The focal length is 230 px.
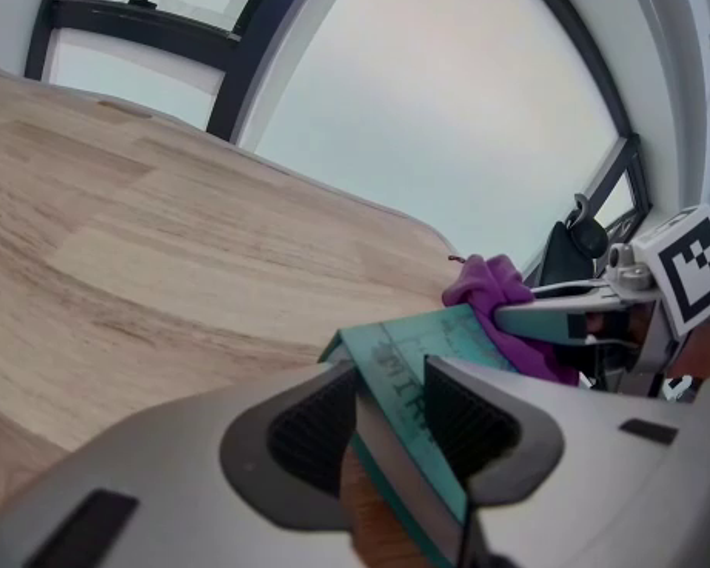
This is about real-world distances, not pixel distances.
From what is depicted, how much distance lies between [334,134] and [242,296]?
27.55 inches

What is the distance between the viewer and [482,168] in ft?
2.480

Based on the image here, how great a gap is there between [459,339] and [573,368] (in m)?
0.116

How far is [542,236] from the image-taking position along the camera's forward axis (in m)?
1.021

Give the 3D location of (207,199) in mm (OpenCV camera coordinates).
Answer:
(-142, -75, 195)

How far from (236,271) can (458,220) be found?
3.127ft

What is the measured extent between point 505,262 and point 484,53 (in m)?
0.838

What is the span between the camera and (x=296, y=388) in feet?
0.280

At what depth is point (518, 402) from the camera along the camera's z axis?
0.205 feet

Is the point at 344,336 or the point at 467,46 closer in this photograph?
the point at 344,336

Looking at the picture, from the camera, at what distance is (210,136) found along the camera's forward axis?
302mm

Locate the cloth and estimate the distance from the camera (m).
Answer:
[488, 282], 0.184 m

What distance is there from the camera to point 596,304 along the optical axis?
0.372ft

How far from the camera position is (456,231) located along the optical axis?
947 millimetres

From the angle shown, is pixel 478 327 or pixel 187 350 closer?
pixel 187 350

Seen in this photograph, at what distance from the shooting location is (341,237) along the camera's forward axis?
26.7 cm

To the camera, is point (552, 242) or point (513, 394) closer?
point (513, 394)

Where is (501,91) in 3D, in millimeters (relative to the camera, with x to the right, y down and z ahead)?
(513, -678, 554)
